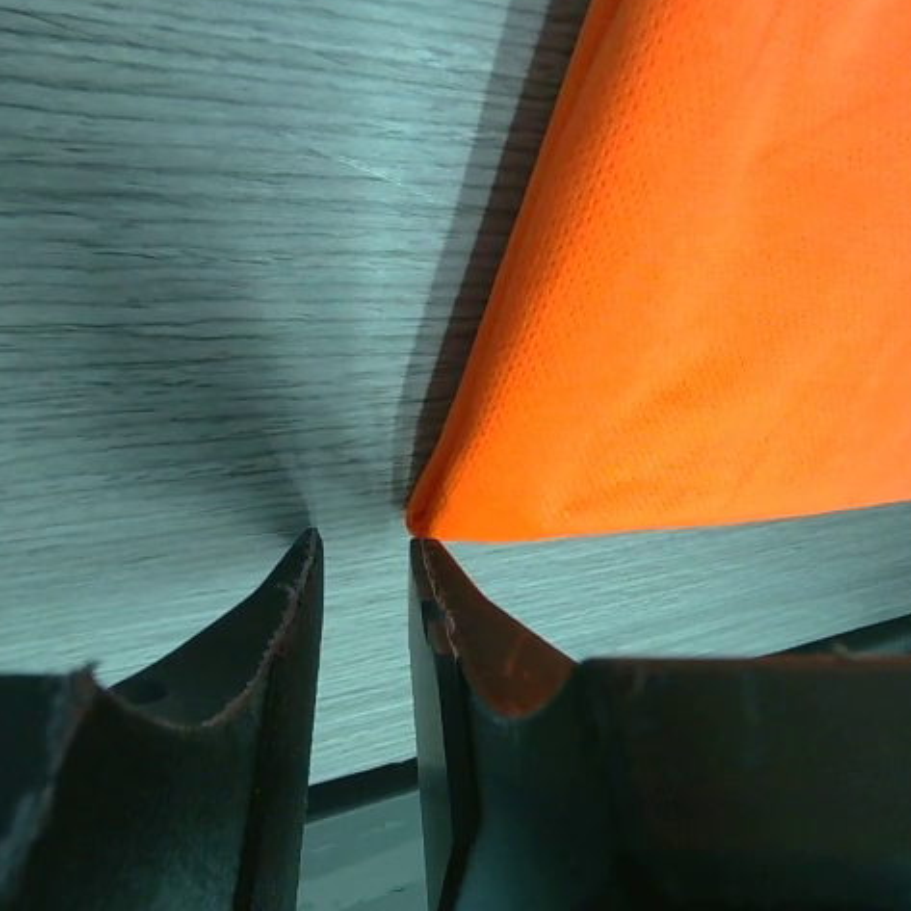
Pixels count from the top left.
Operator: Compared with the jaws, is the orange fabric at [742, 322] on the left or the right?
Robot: right
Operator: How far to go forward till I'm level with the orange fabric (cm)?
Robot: 3.6
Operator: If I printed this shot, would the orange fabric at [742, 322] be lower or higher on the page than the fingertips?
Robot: higher
